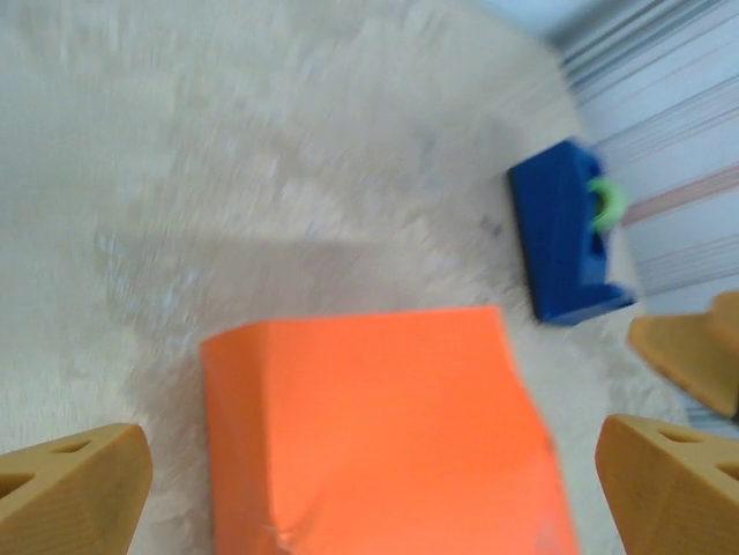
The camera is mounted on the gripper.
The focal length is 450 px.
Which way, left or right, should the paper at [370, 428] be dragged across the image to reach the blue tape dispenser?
Right

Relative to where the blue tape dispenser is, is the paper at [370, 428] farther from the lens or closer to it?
Closer

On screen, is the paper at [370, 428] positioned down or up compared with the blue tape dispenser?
Down

